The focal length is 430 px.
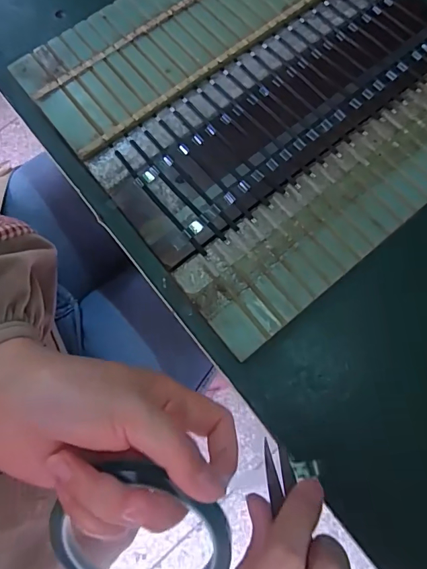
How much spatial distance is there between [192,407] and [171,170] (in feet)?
0.473

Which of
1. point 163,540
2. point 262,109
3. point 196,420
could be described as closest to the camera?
point 196,420

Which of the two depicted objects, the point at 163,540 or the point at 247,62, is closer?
the point at 247,62

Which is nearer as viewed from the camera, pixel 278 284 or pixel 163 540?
pixel 278 284

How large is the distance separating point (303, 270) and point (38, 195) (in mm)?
286

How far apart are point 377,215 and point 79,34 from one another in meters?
0.248

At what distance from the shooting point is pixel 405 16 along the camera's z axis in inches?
11.33

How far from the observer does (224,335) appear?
0.814ft

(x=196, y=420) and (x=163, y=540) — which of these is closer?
(x=196, y=420)

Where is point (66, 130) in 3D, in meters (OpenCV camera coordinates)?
(-0.098, -0.104, 0.269)

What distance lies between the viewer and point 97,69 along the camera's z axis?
0.280m

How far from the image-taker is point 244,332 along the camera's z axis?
24.8 cm

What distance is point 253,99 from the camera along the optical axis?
0.278m

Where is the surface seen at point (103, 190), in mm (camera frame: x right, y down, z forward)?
(-72, -63, 268)

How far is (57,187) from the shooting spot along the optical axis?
1.344 feet

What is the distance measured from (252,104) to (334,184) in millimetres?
79

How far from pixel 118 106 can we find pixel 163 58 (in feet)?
0.158

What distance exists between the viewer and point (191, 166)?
0.883ft

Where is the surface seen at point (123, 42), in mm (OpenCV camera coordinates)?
(-65, -176, 283)

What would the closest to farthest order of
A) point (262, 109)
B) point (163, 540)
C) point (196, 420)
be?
point (196, 420)
point (262, 109)
point (163, 540)

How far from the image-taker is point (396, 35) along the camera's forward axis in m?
0.285

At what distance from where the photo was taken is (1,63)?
0.289m

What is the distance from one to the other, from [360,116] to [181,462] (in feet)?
0.763
